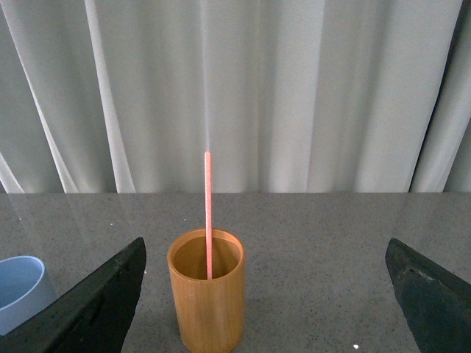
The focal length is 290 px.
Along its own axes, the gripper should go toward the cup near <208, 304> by 4cm left and 19cm down.
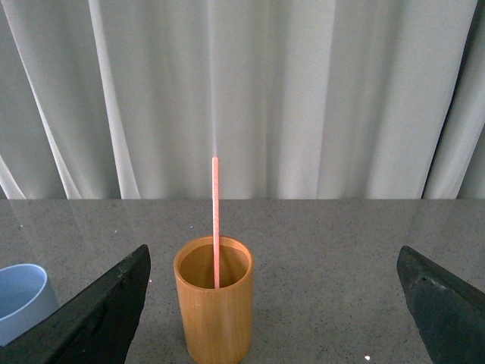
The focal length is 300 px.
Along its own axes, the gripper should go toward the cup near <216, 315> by 3cm left and 19cm down.
